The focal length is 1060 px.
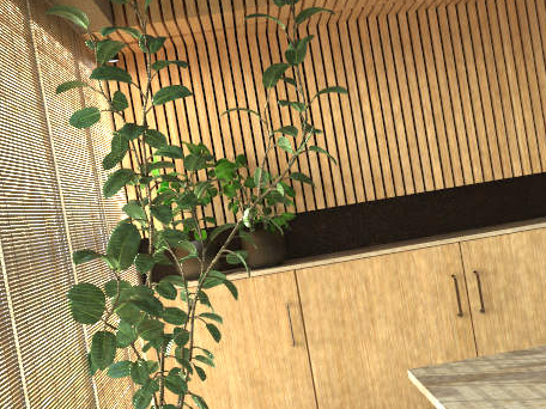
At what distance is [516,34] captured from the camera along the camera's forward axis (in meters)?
8.41

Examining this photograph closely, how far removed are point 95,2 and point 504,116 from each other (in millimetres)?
3589

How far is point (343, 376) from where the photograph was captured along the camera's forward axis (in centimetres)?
776

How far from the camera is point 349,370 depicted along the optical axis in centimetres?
776

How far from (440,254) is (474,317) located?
0.54 meters

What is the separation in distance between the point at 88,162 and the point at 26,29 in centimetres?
142

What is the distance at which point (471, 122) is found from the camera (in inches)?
331

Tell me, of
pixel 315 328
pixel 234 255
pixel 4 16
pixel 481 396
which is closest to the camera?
pixel 481 396

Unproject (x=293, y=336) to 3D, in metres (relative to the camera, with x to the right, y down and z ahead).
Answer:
(0.16, 0.97, 7.76)

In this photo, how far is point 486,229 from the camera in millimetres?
8266

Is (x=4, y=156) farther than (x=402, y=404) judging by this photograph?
No

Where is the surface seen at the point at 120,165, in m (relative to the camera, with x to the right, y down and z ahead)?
(-1.18, -0.30, 8.32)

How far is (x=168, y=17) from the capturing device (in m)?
7.23

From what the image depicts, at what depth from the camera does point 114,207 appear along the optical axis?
7579mm

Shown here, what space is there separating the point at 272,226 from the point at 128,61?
1.73 m

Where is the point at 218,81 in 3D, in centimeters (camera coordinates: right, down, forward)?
(-42, -96, 836)

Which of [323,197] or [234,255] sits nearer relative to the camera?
[234,255]

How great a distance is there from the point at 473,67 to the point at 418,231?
4.55ft

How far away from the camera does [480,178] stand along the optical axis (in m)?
8.40

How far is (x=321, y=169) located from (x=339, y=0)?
4.92 ft

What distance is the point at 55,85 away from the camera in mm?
5949

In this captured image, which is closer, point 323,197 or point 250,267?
point 250,267

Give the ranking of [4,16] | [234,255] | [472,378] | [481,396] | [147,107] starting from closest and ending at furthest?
[481,396] < [472,378] < [4,16] < [234,255] < [147,107]
